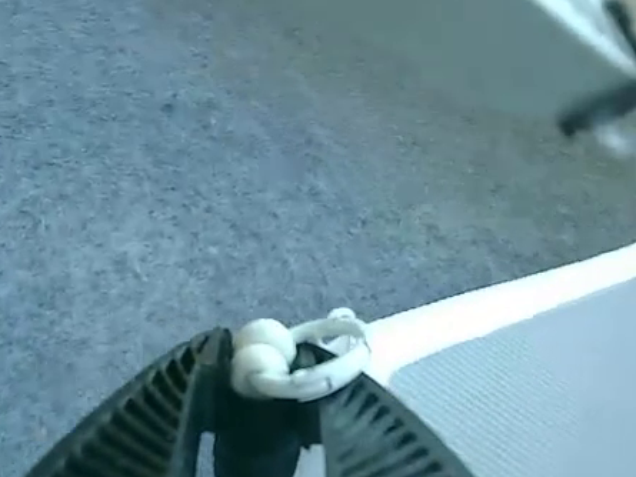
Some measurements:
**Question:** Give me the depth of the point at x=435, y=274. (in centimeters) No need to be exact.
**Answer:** 33 cm

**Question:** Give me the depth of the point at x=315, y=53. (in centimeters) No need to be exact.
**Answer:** 48 cm

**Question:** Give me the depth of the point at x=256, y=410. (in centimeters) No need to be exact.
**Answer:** 11 cm

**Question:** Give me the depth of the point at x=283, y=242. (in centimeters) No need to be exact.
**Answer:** 33 cm

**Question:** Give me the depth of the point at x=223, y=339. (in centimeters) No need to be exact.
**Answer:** 12 cm

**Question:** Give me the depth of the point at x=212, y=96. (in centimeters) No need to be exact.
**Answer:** 42 cm

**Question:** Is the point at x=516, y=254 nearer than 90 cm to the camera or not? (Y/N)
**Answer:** Y

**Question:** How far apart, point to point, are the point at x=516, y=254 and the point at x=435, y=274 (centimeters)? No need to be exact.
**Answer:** 5 cm

